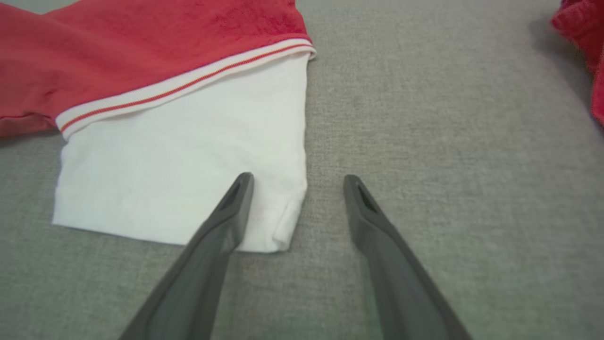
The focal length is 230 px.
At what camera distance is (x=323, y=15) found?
0.19 metres

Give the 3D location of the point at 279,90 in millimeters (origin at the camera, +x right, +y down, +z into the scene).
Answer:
(-12, -44, 132)

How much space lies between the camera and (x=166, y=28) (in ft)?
0.51

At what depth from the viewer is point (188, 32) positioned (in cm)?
15.4

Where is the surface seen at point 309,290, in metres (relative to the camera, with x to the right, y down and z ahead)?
(0.003, 0.043, 0.081)

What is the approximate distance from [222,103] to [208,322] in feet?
0.35

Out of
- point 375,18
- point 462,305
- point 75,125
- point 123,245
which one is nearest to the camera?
point 462,305

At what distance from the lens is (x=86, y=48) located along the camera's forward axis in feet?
0.46

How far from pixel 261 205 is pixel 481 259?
8.4cm

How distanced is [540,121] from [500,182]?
46 millimetres

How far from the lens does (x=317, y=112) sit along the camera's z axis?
0.406 ft

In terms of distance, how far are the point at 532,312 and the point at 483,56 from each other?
13.9 cm

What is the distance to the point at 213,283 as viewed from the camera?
0.07 meters

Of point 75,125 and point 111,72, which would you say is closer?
point 75,125

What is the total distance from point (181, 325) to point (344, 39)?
179 millimetres

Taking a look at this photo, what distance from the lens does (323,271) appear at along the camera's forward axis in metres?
0.08

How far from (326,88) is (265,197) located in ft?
0.24

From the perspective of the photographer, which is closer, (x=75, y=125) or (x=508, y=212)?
(x=508, y=212)

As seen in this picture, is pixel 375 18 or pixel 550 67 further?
pixel 375 18

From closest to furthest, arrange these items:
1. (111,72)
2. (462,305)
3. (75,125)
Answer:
(462,305)
(75,125)
(111,72)

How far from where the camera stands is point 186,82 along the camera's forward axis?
141 millimetres

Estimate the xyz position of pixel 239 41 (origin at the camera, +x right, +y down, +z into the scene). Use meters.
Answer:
(-0.041, -0.085, 0.155)

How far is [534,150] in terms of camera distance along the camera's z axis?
0.323ft
